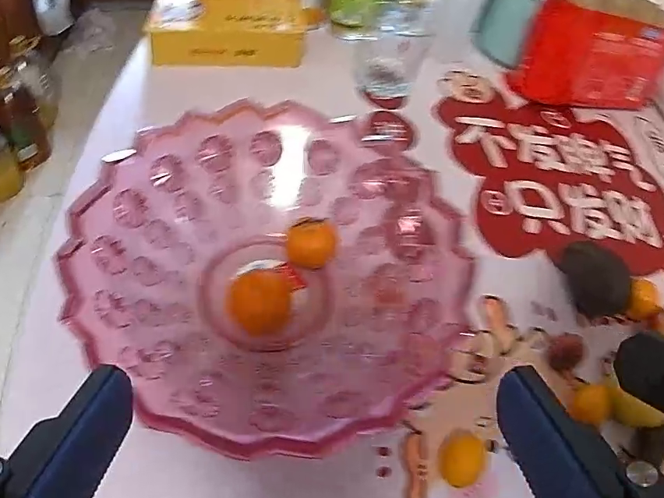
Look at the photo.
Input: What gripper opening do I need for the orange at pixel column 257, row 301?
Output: 44 mm
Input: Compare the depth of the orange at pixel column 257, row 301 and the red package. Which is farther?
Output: The red package
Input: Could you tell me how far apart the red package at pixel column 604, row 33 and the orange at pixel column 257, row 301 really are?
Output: 530 mm
